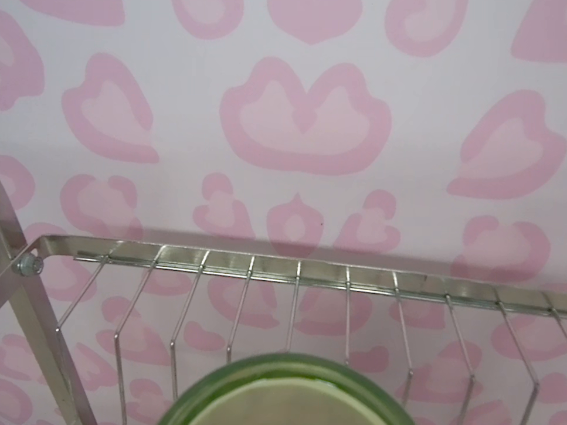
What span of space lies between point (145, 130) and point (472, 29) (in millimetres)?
196

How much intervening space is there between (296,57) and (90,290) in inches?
9.52

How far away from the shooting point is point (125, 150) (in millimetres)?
268

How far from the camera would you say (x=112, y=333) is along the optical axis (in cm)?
34.6

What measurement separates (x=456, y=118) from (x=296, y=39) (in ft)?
0.329

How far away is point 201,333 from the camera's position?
335 millimetres

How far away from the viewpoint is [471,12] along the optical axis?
215 mm

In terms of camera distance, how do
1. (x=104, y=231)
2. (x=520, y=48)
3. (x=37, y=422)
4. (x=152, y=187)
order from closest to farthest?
(x=520, y=48) → (x=152, y=187) → (x=104, y=231) → (x=37, y=422)

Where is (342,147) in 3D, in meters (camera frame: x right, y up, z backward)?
(0.036, 0.036, -0.252)

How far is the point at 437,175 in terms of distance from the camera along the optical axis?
0.253 metres

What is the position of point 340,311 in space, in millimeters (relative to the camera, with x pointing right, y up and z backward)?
(46, -75, -308)

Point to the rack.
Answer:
(328, 267)

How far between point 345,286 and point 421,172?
0.104 metres

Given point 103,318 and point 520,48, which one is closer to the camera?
point 520,48

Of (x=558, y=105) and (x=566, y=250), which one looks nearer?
(x=558, y=105)

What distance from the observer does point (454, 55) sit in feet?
0.733

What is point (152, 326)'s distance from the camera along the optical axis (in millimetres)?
337

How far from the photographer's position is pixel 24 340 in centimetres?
36.3
